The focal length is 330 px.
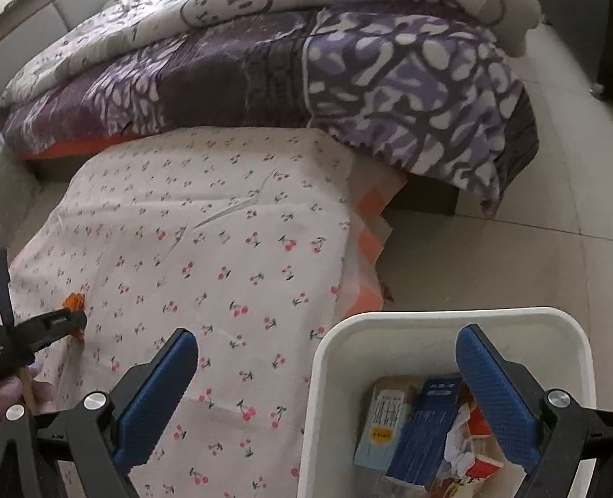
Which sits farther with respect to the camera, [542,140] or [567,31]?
[567,31]

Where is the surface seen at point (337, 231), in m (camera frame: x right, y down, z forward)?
(0.029, -0.016, 0.309)

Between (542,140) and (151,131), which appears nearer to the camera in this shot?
(151,131)

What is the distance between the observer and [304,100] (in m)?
0.402

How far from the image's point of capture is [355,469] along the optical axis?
358 mm

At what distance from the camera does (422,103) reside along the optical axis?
0.339 metres

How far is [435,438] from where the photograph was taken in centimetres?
30.1

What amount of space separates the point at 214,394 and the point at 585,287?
0.607 m

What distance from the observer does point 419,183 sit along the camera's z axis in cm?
53.5

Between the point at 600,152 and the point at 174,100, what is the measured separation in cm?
97.9

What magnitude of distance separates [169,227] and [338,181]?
202mm

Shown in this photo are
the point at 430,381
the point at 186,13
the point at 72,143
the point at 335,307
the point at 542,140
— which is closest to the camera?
the point at 335,307

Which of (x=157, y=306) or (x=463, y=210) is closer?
(x=157, y=306)

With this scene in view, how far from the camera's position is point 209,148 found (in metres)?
0.418

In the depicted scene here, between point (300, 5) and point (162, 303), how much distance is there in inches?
18.81

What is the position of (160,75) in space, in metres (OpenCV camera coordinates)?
(-0.249, -0.287, 0.458)

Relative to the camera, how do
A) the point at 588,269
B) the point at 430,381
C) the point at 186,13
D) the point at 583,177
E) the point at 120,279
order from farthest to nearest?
the point at 583,177
the point at 186,13
the point at 588,269
the point at 430,381
the point at 120,279

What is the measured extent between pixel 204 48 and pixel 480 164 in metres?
0.449

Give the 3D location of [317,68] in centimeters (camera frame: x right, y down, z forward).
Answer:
(1.2, -22.5, 36.8)

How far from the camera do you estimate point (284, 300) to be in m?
0.273

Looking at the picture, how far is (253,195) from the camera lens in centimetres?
34.6

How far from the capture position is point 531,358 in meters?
0.244

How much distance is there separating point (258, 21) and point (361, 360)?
20.53 inches
